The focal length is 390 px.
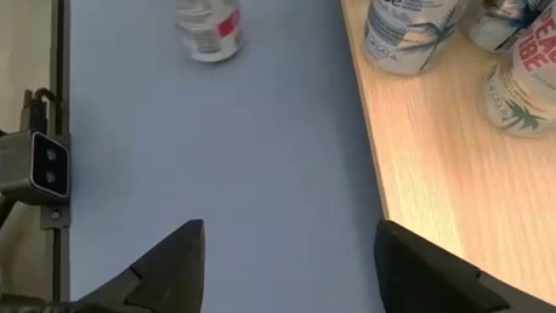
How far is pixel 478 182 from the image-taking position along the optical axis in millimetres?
259

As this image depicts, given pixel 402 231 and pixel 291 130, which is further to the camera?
pixel 291 130

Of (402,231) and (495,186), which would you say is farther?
(495,186)

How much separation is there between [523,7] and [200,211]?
0.25 meters

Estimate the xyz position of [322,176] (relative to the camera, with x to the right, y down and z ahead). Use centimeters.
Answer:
(3.5, 1.6, 31.4)

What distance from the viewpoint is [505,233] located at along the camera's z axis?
24.7 centimetres

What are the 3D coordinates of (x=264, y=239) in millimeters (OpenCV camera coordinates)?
(-11, 63, 297)

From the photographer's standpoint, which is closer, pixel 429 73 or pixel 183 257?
pixel 183 257

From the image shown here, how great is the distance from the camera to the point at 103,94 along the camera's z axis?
13.59 inches

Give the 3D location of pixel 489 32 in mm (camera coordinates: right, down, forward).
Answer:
(140, -82, 271)

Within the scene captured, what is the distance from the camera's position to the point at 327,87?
0.34m

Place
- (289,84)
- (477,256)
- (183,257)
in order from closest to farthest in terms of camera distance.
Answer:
(183,257)
(477,256)
(289,84)

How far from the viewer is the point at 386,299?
95 mm

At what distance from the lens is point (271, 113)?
33.6 centimetres

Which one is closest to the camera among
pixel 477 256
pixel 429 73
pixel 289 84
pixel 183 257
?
pixel 183 257

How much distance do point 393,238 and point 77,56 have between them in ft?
1.17

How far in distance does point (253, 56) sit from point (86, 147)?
0.539ft

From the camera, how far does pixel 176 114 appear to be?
33.8 cm

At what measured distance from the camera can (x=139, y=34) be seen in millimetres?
365

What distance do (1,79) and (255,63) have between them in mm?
1188

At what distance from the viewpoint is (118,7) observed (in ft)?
1.23

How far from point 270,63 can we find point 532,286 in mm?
253

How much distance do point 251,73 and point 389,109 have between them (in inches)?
5.08
